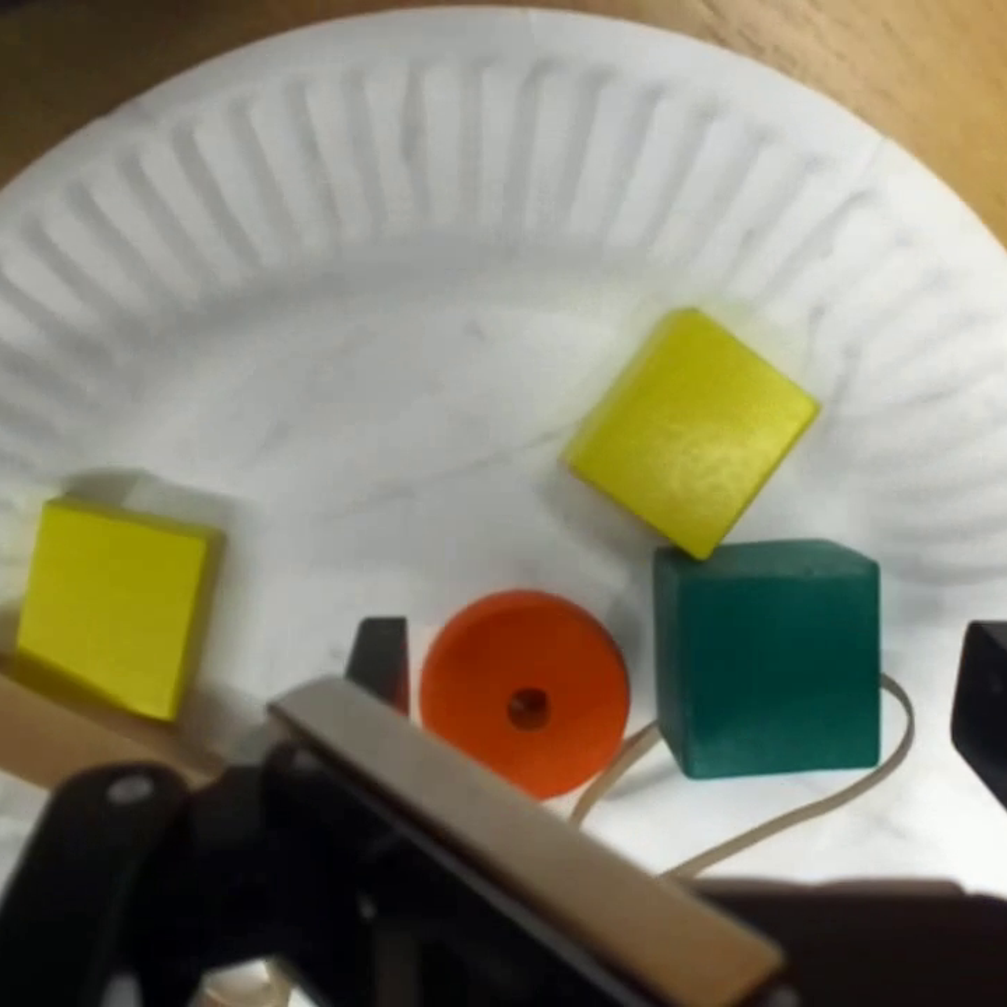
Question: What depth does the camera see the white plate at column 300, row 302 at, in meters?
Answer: 0.168 meters

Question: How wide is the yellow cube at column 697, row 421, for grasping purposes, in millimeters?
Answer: 28 millimeters

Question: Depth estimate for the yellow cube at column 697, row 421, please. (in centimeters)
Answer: 16.2 centimeters

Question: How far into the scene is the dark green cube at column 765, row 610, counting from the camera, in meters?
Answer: 0.160 meters

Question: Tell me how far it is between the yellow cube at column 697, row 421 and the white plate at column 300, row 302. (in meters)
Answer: 0.067 meters

